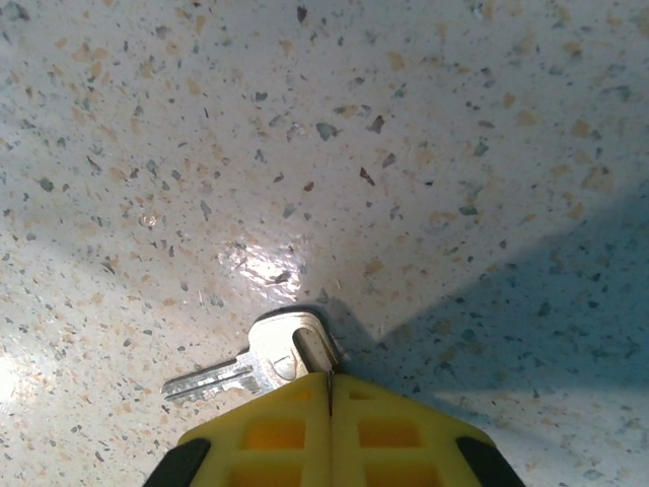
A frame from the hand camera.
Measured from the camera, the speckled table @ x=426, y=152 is 8 centimetres away.
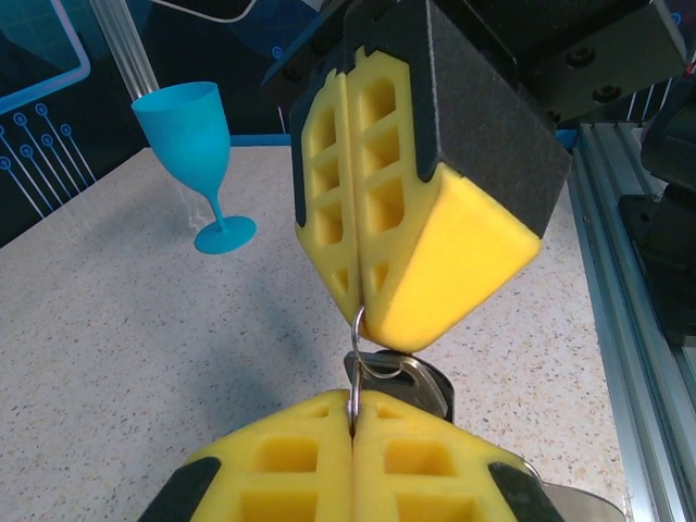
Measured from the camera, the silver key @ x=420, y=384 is 9 centimetres away.
